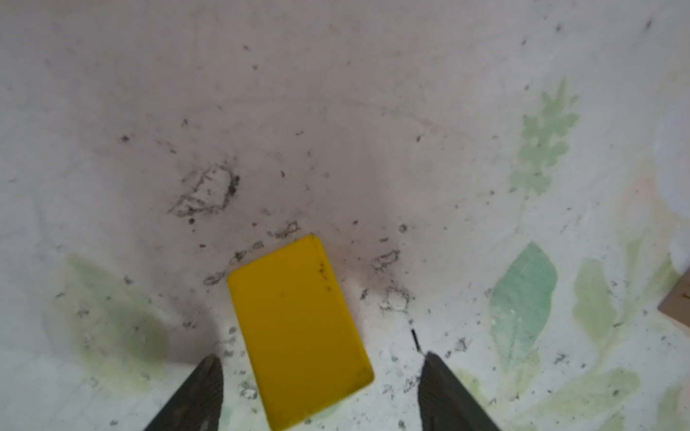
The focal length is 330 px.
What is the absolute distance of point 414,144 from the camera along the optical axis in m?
0.096

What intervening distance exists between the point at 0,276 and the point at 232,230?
0.182ft

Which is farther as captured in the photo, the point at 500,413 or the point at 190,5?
the point at 500,413

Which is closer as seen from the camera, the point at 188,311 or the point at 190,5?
the point at 190,5

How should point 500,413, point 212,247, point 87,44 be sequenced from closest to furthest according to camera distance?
point 87,44, point 212,247, point 500,413

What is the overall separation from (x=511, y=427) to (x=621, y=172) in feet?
0.373

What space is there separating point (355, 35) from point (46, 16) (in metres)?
0.067

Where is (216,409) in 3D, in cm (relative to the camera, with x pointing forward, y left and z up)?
(9.2, 3.6, -5.0)

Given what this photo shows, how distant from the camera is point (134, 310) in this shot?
88 mm

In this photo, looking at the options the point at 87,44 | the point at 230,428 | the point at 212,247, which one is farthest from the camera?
the point at 230,428

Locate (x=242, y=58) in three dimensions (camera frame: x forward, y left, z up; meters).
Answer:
(0.075, 0.025, 0.035)

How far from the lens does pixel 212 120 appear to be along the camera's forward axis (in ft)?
0.254

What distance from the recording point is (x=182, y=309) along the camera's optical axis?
0.093m

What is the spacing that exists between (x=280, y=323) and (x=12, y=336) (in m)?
0.069

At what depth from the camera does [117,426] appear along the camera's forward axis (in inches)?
3.92

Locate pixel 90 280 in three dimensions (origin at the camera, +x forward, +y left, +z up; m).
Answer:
(0.082, 0.066, -0.016)

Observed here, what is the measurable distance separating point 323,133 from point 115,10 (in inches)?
2.08

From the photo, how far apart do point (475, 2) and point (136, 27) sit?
8.5 centimetres

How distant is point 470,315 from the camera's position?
12.9cm

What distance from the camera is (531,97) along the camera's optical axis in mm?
103

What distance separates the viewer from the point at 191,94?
74 millimetres

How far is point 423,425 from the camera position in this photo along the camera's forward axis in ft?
0.331

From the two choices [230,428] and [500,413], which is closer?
[230,428]
